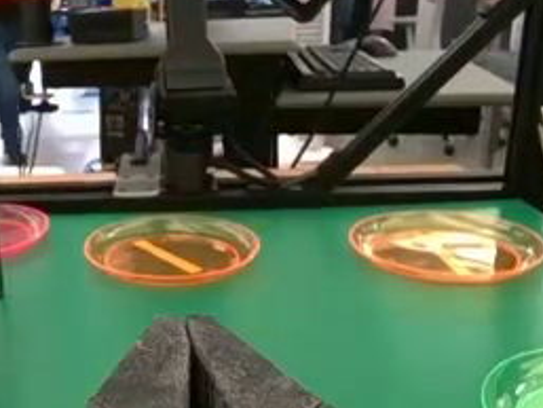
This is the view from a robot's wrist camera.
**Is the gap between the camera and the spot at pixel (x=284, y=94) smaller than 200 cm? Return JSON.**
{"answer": true}

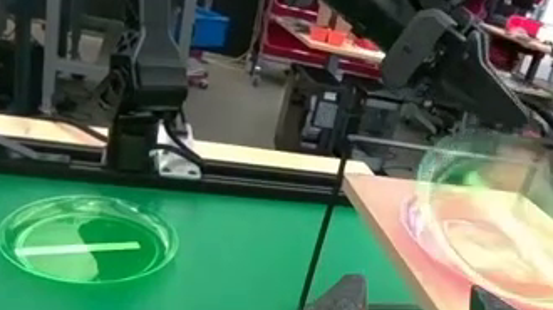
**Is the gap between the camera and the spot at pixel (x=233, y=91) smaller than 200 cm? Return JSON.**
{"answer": false}

